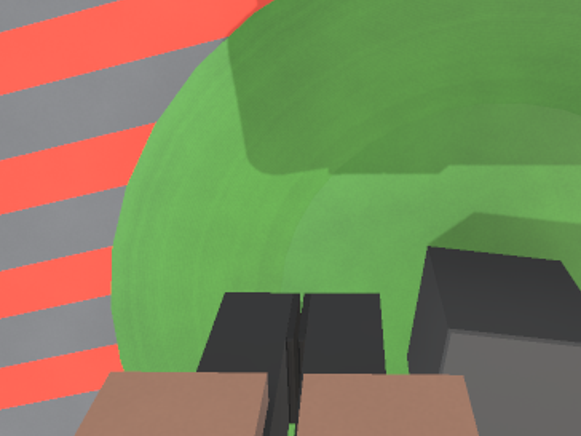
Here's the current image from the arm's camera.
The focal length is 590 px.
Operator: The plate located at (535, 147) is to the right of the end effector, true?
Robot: yes
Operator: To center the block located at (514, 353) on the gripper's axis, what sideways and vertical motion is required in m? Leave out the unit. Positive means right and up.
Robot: 0.051, -0.022
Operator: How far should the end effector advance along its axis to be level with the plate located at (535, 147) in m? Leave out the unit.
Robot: 0.064
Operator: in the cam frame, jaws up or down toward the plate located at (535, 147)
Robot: up
